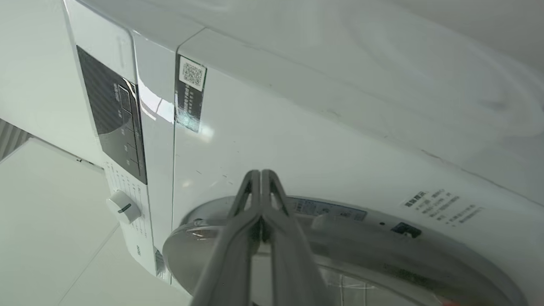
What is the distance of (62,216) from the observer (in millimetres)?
1309

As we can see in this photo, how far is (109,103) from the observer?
0.861 feet

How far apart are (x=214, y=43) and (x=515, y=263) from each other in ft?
1.028

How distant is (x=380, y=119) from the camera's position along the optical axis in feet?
0.637

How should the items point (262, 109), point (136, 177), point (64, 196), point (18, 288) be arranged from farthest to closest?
point (64, 196) > point (18, 288) > point (136, 177) > point (262, 109)

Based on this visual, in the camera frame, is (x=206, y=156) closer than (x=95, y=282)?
Yes

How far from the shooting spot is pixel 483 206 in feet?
0.630

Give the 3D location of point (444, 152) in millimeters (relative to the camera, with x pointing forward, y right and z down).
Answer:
(190, 123, 0)

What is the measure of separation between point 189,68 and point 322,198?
0.512 ft

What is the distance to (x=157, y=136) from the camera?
0.849 ft

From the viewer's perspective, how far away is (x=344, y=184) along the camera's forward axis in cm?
21.7

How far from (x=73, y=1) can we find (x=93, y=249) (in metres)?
1.439

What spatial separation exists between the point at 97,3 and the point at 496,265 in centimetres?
40.4

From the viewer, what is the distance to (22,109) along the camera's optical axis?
1368 millimetres

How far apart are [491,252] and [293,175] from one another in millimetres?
180

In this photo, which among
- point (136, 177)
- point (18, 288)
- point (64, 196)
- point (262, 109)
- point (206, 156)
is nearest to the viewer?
point (262, 109)

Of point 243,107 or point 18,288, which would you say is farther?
point 18,288

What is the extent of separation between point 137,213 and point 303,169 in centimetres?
30.2

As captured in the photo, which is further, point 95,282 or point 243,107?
point 95,282

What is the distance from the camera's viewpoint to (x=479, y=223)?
0.203m

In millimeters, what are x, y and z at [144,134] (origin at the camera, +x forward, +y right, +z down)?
(267, -136, -19)

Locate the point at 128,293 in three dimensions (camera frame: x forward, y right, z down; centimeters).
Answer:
(116.5, -69.0, 67.6)

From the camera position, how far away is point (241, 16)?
24.5cm
